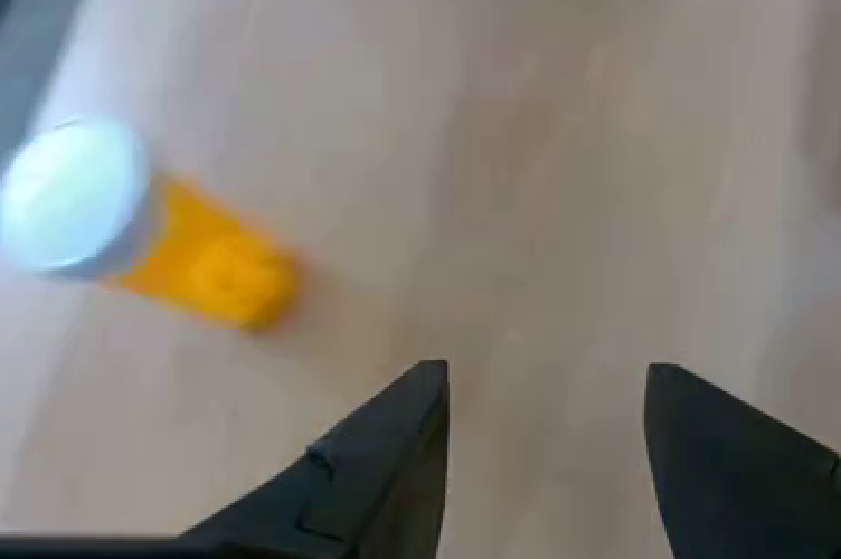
The orange bottle at 130,238 is the target. How far do I shift sideways and vertically to align?
(1) 67 mm right, 22 mm up (2) 67 mm left, 22 mm down (3) 67 mm right, 22 mm down (4) 67 mm left, 22 mm up
Answer: (4)
Distance from the jaw tips to the orange bottle at 130,238 along the approach axis?
Answer: 10 mm
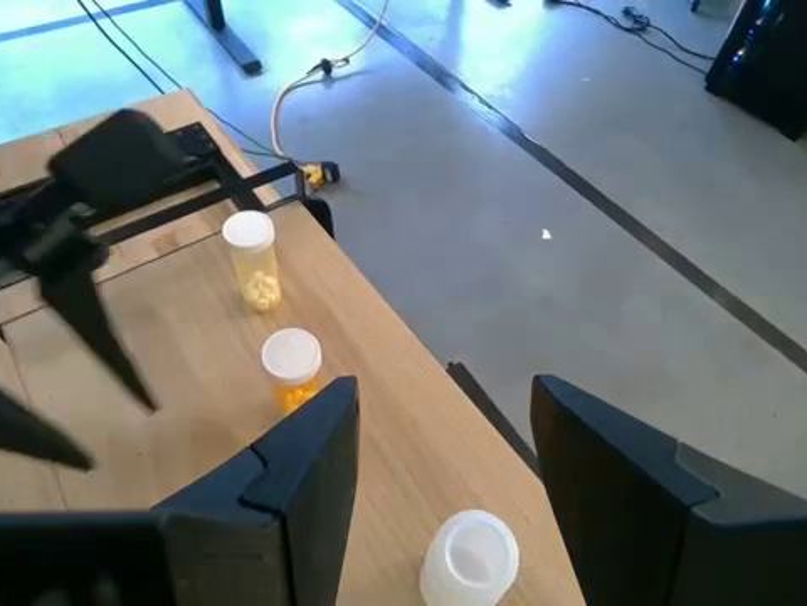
The white bottle at 474,558 is the target. How far do I shift sideways and vertically to align?
(1) 16 mm right, 100 mm down (2) 16 mm right, 100 mm up
Answer: (1)
Distance from the jaw tips to the pale yellow bottle at 253,255 along the approach axis?
(1) 401 mm (2) 590 mm (3) 185 mm (4) 273 mm
Answer: (3)
